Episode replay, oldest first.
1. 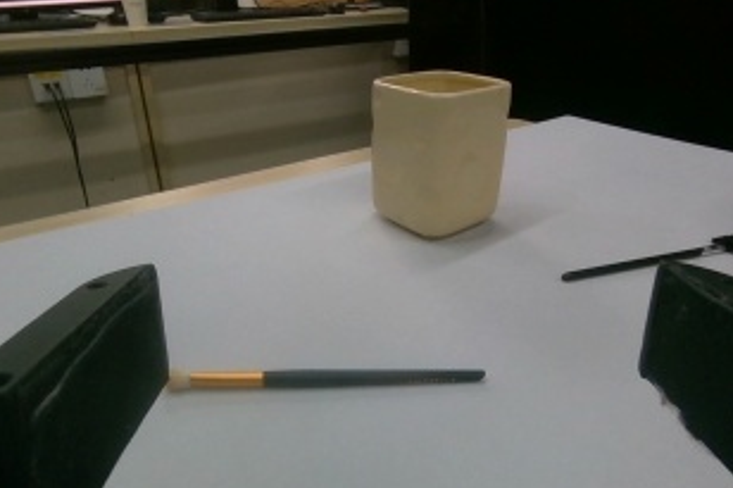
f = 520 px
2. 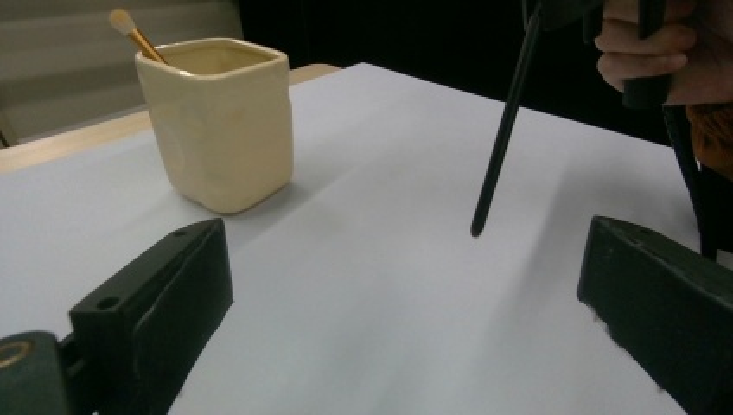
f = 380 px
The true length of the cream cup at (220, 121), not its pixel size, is 5.4 in.
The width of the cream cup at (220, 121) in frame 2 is 3.8 in.
